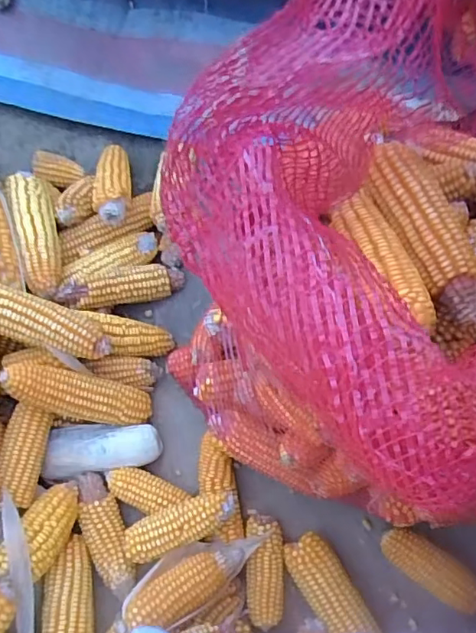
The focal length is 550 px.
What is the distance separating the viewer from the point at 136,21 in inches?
31.63

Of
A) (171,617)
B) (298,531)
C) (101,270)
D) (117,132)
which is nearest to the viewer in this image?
(171,617)

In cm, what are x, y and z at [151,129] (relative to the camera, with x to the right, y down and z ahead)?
(-11.2, -23.9, 75.4)

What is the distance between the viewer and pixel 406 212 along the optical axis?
424 mm

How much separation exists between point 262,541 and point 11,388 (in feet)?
0.96

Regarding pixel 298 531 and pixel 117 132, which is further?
pixel 117 132

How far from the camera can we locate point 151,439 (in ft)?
1.96

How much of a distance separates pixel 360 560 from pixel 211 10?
2.432 ft

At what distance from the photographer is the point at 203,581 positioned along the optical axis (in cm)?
49.6

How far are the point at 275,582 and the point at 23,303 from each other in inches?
14.82

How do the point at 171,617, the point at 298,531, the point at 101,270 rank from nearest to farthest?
1. the point at 171,617
2. the point at 298,531
3. the point at 101,270

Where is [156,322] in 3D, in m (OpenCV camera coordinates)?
(-0.103, 0.009, 0.705)

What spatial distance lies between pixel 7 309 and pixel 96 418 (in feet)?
0.46

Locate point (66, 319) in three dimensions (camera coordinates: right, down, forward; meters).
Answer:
(-0.171, 0.005, 0.558)

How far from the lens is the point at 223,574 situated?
50.6cm

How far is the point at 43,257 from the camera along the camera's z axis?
62.3 cm

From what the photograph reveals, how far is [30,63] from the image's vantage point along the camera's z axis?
74.4cm

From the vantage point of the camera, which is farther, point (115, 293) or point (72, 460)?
point (115, 293)

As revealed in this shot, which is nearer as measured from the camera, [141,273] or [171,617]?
[171,617]

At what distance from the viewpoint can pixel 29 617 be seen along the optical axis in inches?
18.55

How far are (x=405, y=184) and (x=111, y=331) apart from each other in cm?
35.1

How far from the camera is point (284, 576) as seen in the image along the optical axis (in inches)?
21.99

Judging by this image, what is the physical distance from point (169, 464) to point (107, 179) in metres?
0.34
